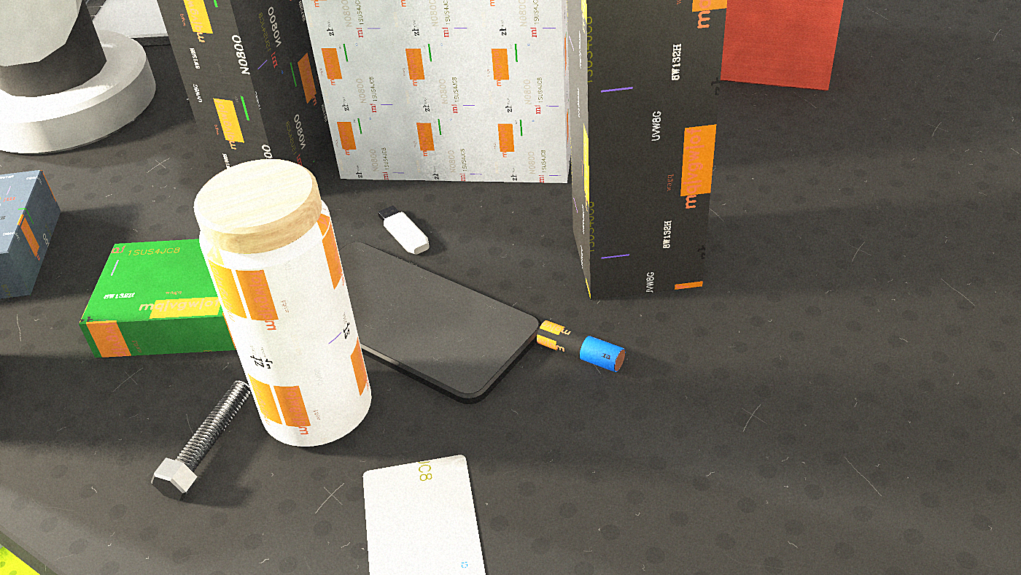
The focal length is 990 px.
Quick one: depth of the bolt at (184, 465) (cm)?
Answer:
Somewhere near 51 cm.
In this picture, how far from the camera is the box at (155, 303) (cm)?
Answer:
About 58 cm.
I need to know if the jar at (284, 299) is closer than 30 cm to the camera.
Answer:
no
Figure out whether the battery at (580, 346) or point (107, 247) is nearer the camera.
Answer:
The battery at (580, 346), by the look of it.
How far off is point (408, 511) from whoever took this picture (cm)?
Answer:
Roughly 50 cm from the viewpoint.
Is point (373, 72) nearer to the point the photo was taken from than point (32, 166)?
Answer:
yes
